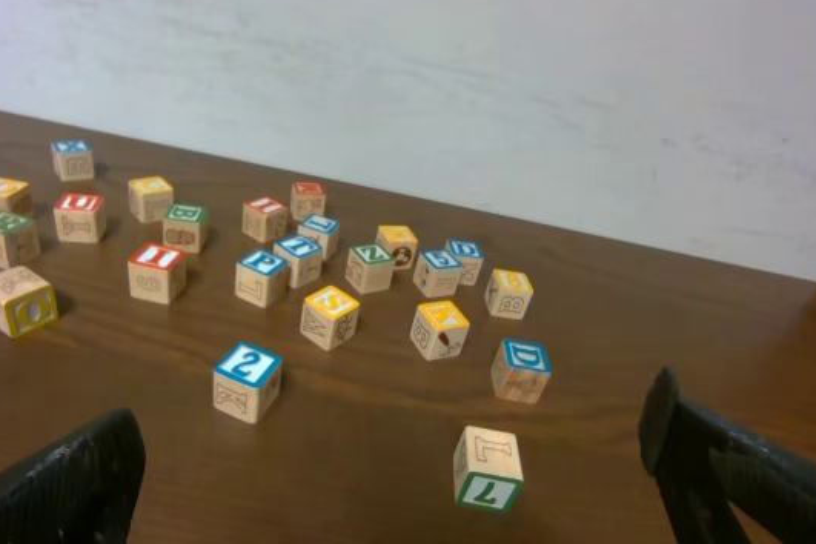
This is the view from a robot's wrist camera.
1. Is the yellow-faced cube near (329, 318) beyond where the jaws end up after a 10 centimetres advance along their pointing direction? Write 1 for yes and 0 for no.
1
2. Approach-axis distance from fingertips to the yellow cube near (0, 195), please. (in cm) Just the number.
30.0
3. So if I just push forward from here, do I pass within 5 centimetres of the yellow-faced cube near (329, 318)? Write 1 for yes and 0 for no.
0
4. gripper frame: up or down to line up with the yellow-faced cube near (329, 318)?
down
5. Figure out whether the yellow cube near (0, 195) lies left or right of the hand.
left
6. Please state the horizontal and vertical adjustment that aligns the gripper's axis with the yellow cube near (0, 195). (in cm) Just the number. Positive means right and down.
[-30.2, 4.0]
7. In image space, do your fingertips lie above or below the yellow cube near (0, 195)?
below
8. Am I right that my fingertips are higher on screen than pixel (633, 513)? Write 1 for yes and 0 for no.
1
